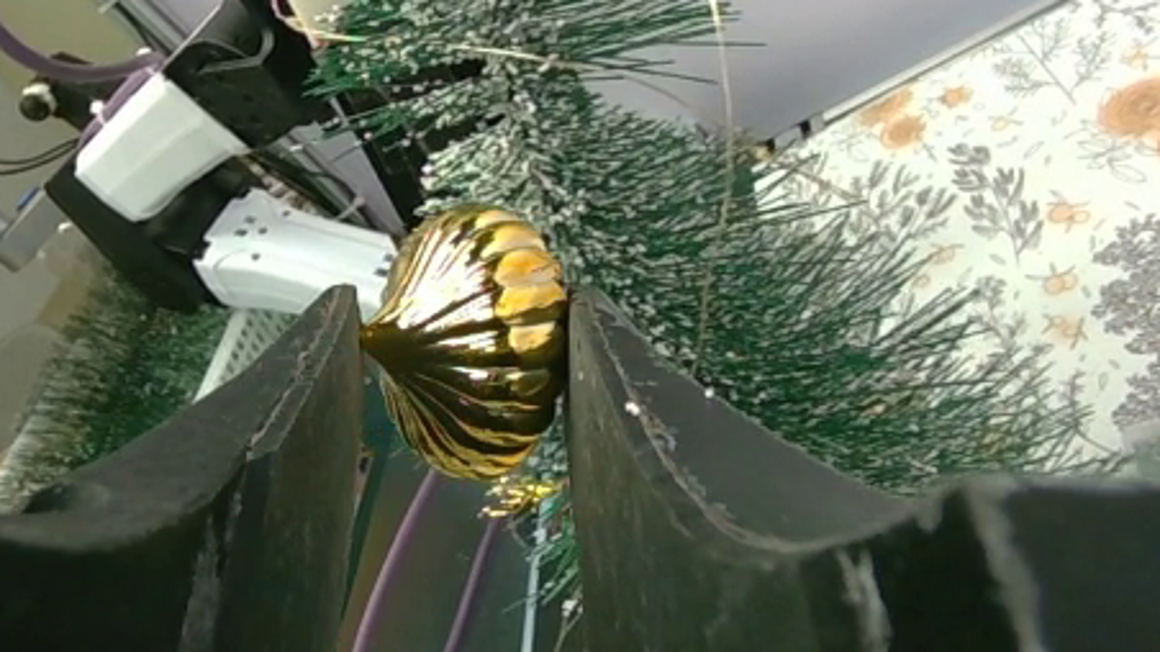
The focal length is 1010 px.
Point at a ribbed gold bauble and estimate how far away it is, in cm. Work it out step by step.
Pixel: (468, 337)
Edges: (418, 451), (530, 226)
Size in pixels = sqrt((530 - 418)**2 + (451 - 226)**2) = 251 px
True size ~ 3.5 cm
Depth = focal length * true size / size in pixels = 1010 * 3.5 / 251 = 14.1 cm
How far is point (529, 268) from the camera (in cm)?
13.9
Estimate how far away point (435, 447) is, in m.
0.140
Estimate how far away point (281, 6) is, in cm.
39.3
